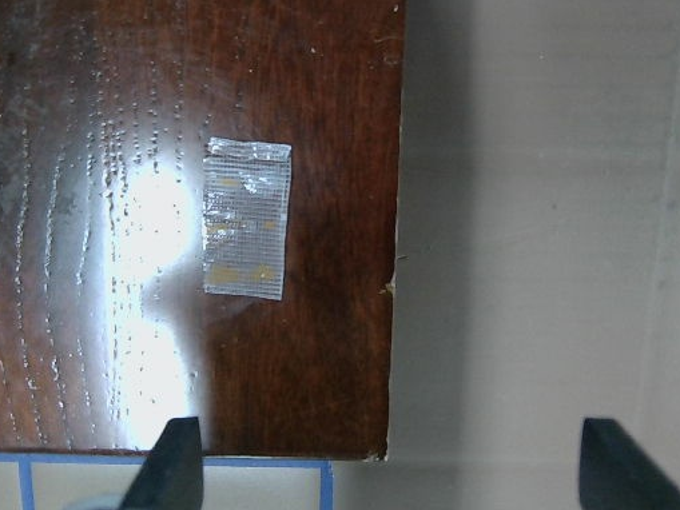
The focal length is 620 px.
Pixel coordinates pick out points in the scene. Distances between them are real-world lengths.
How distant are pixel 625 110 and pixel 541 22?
0.085m

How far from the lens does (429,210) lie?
0.439 meters

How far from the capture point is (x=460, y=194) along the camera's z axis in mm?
437

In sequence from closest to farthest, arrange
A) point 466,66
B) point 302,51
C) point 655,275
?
point 302,51 → point 466,66 → point 655,275

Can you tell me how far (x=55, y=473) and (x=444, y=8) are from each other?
446 millimetres

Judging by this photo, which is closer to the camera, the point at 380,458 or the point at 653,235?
the point at 380,458

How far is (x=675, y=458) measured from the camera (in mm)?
481

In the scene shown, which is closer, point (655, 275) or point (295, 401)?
point (295, 401)

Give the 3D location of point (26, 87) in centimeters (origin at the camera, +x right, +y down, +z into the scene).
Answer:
(-11.6, -6.2, 22.4)

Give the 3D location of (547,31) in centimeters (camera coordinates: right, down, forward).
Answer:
(14.0, -15.1, 41.4)

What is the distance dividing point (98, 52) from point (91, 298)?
0.094 m

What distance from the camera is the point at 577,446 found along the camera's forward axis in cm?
49.1

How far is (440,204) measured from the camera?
439 mm

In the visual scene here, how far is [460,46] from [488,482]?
326mm

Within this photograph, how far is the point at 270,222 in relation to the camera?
0.773ft

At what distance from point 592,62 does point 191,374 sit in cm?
33.9

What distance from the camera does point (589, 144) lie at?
43.1 centimetres

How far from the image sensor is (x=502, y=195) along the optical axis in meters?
0.438

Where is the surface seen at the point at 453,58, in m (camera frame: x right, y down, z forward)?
(0.077, -0.134, 0.417)

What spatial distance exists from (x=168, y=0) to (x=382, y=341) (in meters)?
0.151

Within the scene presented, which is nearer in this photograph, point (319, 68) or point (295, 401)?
point (319, 68)

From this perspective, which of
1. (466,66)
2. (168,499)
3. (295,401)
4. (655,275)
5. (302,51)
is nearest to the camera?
(168,499)

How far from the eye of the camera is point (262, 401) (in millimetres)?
251
